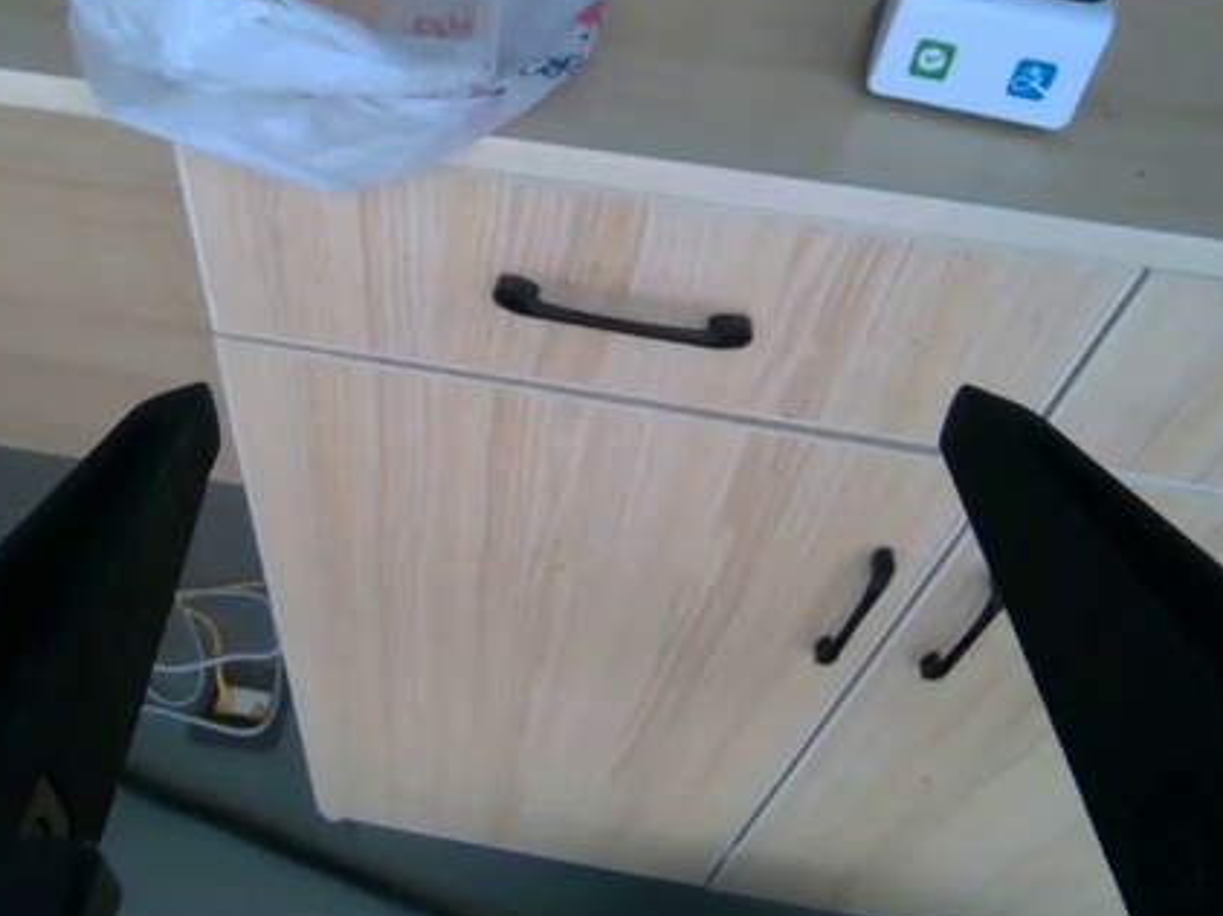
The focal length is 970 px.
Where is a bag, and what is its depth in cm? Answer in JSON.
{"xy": [340, 85], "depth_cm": 35.6}
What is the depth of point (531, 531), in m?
0.618
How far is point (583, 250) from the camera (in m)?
0.451
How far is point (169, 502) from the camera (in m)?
0.113
